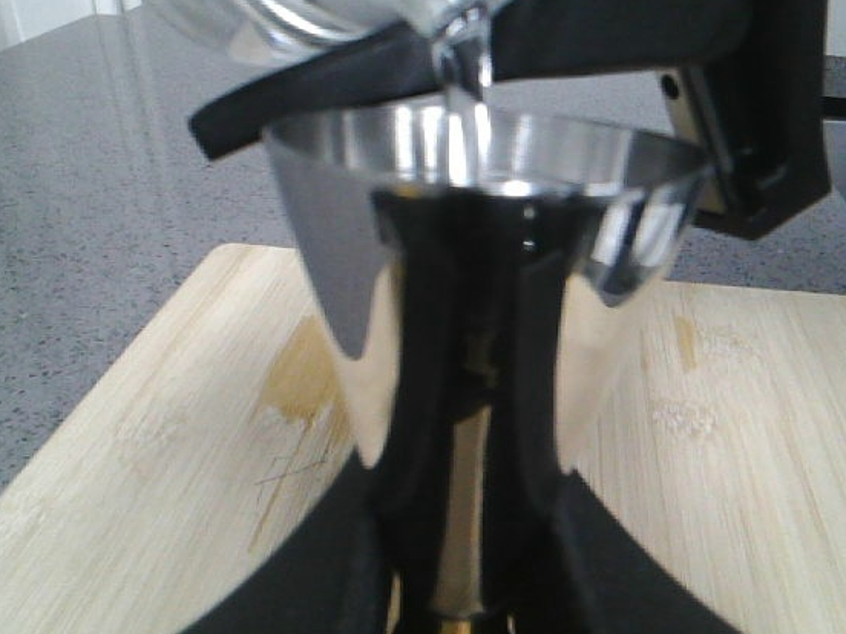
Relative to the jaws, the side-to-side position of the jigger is 0.1 cm right.
